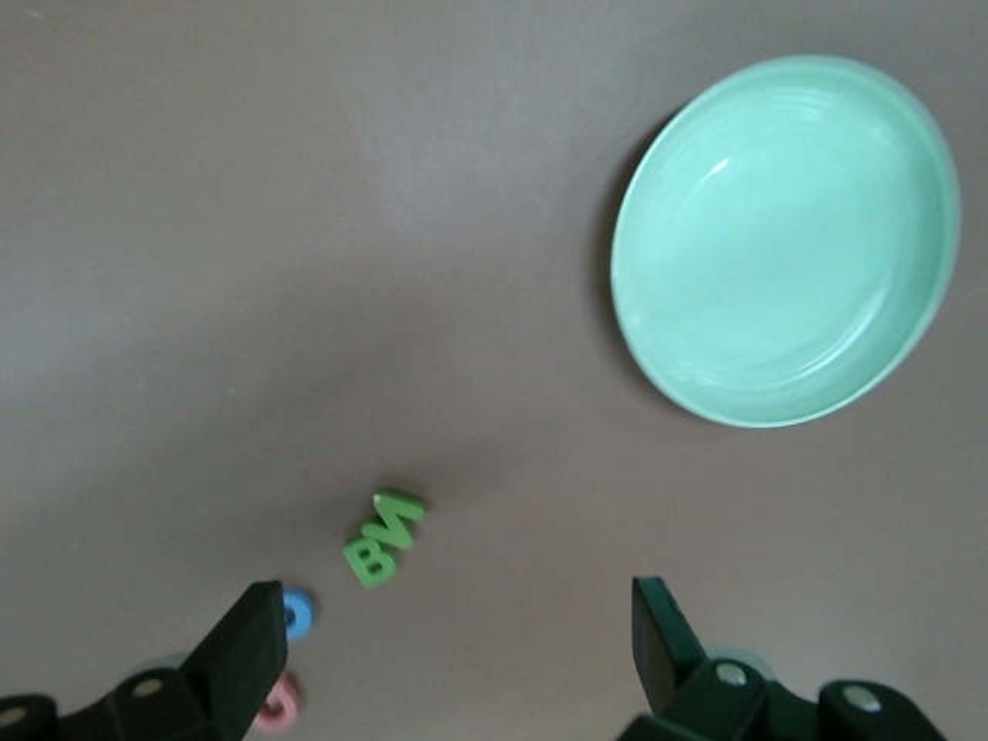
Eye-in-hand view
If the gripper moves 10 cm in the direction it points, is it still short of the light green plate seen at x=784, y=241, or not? Yes
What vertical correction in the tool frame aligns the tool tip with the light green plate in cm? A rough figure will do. 11 cm up
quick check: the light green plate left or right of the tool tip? Right
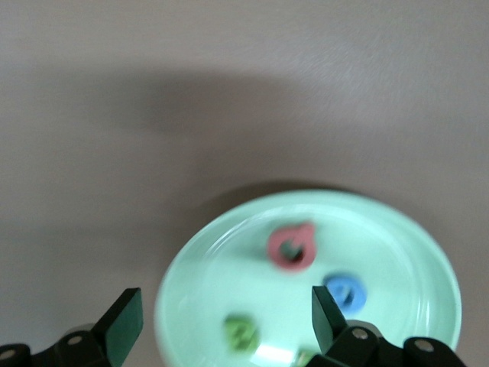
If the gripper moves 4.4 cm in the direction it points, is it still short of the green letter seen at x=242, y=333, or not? Yes
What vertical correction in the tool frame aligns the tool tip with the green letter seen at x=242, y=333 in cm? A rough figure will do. 7 cm down
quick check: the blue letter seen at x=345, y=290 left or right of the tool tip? Right
